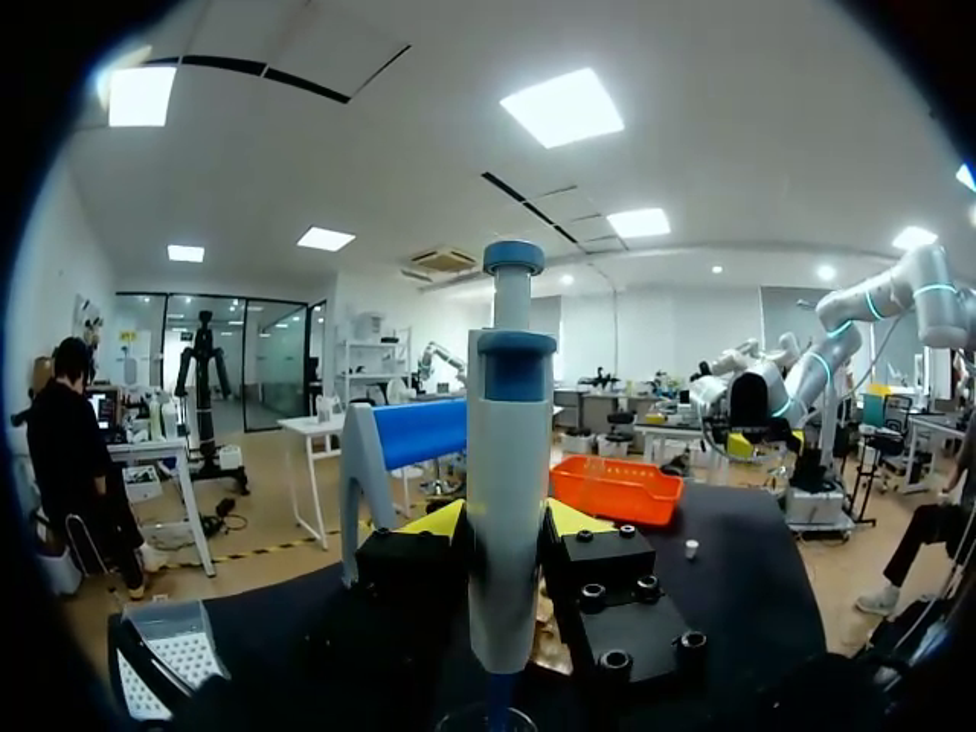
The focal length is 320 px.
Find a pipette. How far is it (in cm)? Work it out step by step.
Location: (508, 490)
Endpoints: (467, 483), (548, 489)
Size in the image = √((548 − 467)² + (489 − 483)²) = 81 px
True size ≈ 2.0 cm
Distance from the camera = focal length × true size / size in the image = 320 × 2.0 / 81 = 7.9 cm
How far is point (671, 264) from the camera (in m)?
3.721
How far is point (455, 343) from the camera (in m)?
6.373
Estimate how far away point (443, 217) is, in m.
2.967
